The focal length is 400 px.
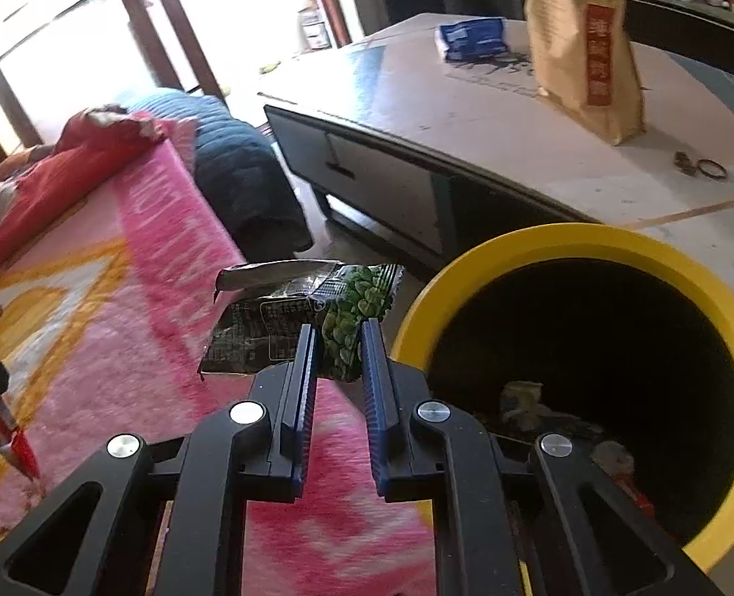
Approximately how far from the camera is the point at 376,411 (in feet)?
0.280

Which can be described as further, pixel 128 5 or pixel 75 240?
pixel 128 5

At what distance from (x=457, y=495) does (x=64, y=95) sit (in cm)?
179.5

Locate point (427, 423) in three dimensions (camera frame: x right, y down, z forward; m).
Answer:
(0.013, 0.026, 0.080)

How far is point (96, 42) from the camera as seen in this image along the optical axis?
3.485 ft

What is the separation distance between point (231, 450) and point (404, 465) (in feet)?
0.110

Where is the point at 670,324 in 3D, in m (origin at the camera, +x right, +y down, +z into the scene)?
(0.248, 0.031, 0.256)

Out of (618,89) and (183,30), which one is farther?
(183,30)

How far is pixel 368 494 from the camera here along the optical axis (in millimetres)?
159

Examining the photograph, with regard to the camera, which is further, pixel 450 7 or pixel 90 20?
pixel 450 7

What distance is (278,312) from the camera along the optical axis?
13.3 centimetres

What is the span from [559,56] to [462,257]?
40.5 cm

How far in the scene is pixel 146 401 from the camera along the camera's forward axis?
0.693 feet

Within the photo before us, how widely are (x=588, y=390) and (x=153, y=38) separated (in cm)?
172.9

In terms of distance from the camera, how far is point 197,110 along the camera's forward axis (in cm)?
83.4

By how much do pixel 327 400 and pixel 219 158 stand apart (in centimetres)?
59.9

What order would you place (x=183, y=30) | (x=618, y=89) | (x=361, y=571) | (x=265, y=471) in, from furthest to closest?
(x=183, y=30)
(x=618, y=89)
(x=361, y=571)
(x=265, y=471)

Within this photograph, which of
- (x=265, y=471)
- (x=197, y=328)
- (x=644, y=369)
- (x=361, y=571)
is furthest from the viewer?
(x=644, y=369)

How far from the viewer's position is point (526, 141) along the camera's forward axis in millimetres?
506

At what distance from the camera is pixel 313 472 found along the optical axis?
0.169m

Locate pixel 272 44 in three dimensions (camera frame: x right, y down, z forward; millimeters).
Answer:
(-658, -1802, 2373)

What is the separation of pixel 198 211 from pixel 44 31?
1.511 metres

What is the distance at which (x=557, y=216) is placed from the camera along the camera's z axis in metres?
0.422
